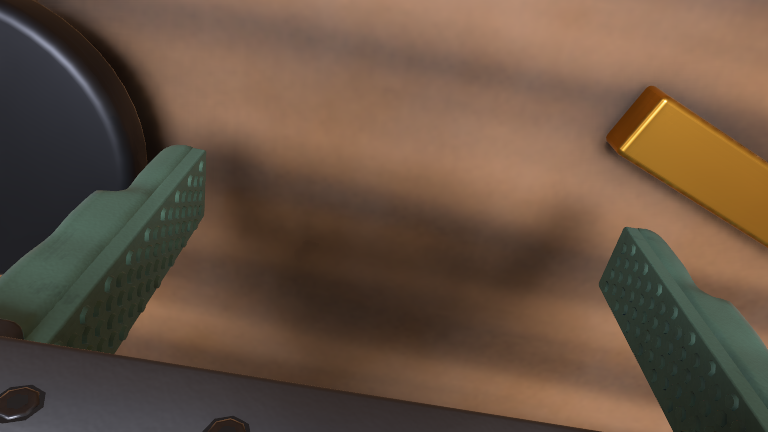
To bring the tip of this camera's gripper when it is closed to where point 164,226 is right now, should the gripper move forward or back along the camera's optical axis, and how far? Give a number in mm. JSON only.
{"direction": "back", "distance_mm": 32}

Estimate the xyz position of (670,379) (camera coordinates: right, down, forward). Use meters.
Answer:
(0.060, 0.035, 0.119)

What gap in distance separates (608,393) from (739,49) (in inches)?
5.77

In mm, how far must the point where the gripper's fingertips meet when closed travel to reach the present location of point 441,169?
48

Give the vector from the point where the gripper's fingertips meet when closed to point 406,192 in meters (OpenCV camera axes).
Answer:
(0.000, -0.010, 0.048)

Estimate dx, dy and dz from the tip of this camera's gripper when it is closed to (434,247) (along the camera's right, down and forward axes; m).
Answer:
(0.011, 0.011, 0.059)

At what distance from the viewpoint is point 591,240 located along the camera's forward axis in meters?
0.208

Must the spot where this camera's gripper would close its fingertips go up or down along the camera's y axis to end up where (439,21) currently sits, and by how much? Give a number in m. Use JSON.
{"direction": "up", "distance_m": 0.060}

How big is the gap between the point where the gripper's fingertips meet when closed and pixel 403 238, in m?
0.058

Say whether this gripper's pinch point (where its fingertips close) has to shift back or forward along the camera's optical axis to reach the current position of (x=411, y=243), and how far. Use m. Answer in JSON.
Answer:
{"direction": "forward", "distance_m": 0.058}

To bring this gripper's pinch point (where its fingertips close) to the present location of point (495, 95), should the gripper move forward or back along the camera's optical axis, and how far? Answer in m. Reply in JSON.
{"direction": "forward", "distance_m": 0.030}

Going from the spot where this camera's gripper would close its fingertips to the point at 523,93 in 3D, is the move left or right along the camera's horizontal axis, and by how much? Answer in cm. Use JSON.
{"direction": "right", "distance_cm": 3.7}

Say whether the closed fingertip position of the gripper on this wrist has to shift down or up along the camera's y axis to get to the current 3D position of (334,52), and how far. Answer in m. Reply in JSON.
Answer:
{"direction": "up", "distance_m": 0.053}

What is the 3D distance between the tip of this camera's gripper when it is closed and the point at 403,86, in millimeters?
52

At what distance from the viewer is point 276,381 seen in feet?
0.212

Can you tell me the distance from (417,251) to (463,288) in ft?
0.081

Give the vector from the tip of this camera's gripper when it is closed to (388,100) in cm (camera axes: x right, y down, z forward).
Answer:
(-0.6, -3.9, 3.2)

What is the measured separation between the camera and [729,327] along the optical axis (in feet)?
0.377

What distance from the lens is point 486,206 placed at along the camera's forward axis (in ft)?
0.663

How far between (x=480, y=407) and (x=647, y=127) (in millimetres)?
142
